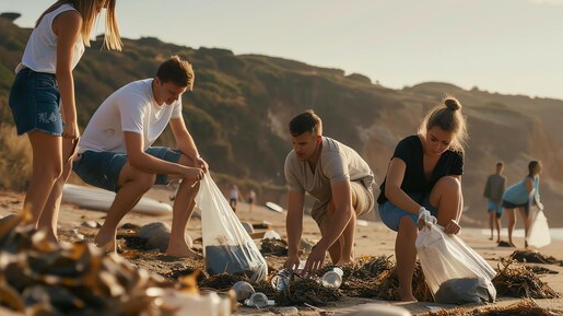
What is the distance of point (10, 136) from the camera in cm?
1752

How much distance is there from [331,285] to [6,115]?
99.3 feet

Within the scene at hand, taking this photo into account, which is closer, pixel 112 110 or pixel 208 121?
pixel 112 110

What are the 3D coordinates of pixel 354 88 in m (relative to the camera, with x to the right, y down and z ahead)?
(4.90, -4.68, 58.51)

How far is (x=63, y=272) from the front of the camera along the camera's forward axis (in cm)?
253

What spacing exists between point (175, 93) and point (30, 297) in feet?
13.9

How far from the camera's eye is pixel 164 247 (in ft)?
25.9

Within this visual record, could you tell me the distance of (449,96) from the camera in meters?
6.34

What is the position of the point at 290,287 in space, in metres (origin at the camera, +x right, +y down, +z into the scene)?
(0.05, 0.78, 5.31)

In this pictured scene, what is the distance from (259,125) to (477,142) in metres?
15.4

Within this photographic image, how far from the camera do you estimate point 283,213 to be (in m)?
22.1

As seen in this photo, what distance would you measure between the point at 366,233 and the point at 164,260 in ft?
26.1

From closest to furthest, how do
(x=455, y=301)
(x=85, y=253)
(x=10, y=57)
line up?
(x=85, y=253)
(x=455, y=301)
(x=10, y=57)

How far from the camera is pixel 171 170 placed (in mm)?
6422

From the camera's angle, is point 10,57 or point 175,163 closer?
point 175,163

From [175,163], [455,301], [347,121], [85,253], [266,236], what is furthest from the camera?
[347,121]

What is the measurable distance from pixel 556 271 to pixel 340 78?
59.8m

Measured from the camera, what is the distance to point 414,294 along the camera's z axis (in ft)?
19.1

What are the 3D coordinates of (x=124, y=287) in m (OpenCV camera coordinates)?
(-0.46, 0.38, 2.56)

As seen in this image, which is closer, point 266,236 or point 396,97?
point 266,236

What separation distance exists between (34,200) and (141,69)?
45.8 meters

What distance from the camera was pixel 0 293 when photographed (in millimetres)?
2253

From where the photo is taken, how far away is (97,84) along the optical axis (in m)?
44.5
